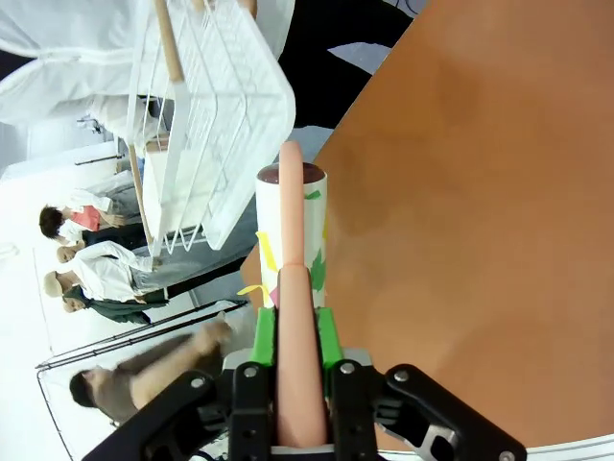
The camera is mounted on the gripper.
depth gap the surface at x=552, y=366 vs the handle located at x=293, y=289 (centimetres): 18.3
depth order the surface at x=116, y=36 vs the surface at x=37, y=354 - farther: surface at x=37, y=354
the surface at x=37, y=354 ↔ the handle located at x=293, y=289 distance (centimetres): 426.0
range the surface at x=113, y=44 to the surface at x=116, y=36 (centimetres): 1.5
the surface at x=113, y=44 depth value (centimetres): 45.3
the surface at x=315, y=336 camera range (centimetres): 12.6
